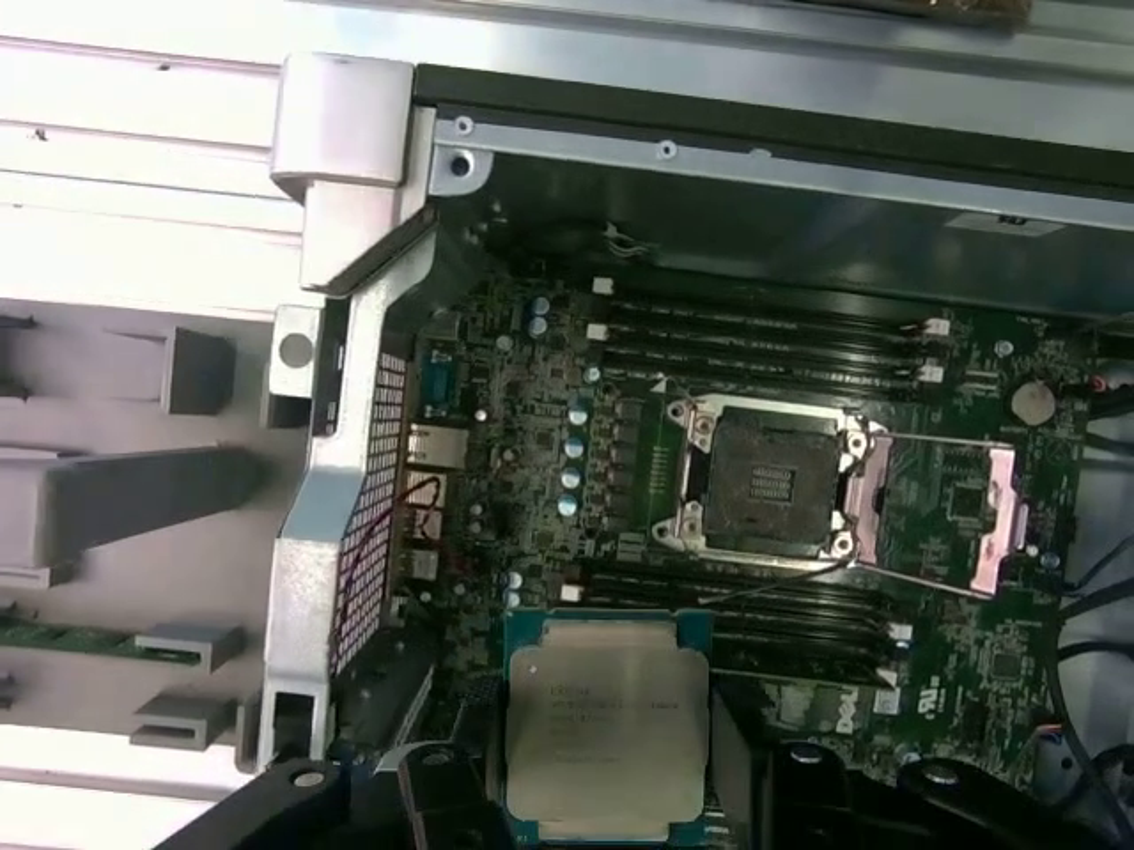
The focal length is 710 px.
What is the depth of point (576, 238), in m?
0.289
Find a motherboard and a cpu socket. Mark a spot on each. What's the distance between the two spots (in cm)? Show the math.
Motherboard: at (833, 470), depth ≈ 32.2 cm
Cpu socket: at (766, 461), depth ≈ 32.3 cm
Gap across the image ≈ 3.1 cm
Depth gap = 32.3 − 32.2 = 0.1 cm
Distance = √(gap across the image² + depth gap²) = √(3.1² + 0.1²) = 3.1 cm
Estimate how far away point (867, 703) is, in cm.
32.9
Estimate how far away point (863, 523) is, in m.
0.316
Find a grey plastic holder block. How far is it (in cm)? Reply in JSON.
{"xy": [215, 645], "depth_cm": 32.1}
